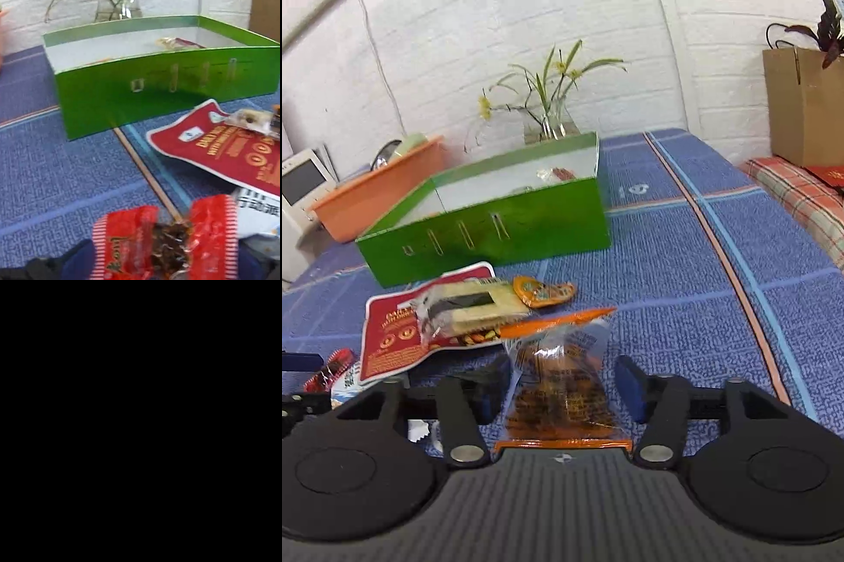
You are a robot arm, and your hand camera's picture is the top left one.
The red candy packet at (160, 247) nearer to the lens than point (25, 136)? yes
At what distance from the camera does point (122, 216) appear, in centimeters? around 14.0 centimeters
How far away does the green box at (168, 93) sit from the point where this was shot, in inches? around 10.5 inches
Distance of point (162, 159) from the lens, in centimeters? around 22.3 centimeters
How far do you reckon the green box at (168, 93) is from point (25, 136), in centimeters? around 15.4 centimeters
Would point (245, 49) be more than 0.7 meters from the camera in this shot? no
